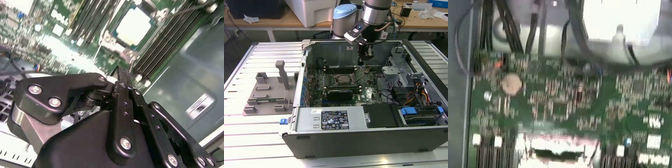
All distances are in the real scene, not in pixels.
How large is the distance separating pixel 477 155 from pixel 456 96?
0.224 feet

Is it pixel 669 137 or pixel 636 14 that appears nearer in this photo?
pixel 636 14

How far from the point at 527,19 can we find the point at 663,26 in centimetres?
13.9

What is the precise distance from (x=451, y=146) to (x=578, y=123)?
121 mm

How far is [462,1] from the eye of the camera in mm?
211

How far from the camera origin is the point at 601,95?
24.8cm

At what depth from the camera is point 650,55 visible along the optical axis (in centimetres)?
25.9

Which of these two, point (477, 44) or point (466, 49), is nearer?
point (466, 49)

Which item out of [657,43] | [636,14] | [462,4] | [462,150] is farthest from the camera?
[657,43]

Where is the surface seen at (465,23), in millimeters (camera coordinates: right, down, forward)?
(-85, -55, 222)

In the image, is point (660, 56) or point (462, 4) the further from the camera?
point (660, 56)

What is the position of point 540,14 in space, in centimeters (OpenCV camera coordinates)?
(-2.0, -7.1, 25.6)

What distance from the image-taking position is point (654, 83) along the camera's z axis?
0.815 feet

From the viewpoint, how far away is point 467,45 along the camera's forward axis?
0.23m

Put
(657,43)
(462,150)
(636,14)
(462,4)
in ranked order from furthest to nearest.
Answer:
(657,43) → (462,150) → (462,4) → (636,14)

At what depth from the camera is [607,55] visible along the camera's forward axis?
25.7 centimetres

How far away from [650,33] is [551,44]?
11.6cm

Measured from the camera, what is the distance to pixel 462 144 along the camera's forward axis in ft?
0.78

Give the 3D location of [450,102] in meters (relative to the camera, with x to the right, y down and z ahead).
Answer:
(-0.092, 0.015, 0.203)

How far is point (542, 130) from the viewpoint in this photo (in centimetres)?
24.9

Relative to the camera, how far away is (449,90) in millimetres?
200

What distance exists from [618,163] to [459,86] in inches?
6.73

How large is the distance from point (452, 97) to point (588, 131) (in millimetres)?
133
